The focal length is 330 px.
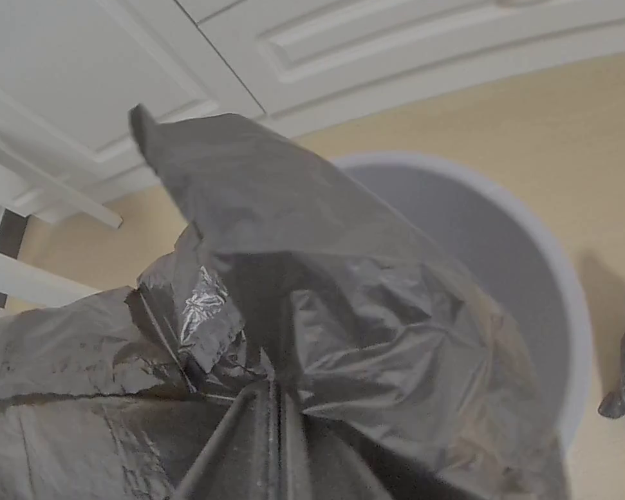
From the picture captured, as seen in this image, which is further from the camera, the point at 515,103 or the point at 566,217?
the point at 515,103

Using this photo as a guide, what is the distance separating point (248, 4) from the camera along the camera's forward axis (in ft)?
1.001

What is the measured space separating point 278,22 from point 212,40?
0.085 m

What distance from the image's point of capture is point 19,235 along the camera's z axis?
34.04 inches

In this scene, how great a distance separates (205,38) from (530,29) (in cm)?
42.2

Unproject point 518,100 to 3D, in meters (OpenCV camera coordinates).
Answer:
(0.304, -0.207, 0.417)

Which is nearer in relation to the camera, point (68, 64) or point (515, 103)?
point (68, 64)

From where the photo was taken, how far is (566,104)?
1.269 feet

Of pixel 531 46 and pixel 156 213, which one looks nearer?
pixel 531 46

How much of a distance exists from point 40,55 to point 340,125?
1.530ft

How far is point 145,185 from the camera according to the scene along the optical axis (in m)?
0.649

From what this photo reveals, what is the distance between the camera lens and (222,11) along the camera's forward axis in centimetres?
30.9

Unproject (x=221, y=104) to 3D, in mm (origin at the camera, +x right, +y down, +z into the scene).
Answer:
(-133, -215, 450)

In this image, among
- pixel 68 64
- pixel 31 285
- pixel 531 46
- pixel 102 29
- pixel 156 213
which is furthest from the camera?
pixel 156 213

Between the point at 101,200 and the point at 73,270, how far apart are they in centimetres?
19.1

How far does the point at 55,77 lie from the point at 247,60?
287 mm

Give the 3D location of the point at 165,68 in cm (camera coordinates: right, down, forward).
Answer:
(-19.3, -24.1, 37.6)

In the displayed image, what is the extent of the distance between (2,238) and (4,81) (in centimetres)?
76.0

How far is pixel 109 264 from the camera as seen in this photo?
0.640 meters

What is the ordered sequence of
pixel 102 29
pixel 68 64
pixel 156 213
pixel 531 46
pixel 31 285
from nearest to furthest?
pixel 31 285 < pixel 102 29 < pixel 68 64 < pixel 531 46 < pixel 156 213

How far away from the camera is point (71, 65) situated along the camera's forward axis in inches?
13.31

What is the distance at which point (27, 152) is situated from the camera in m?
0.492

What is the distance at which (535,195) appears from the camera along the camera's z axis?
375mm
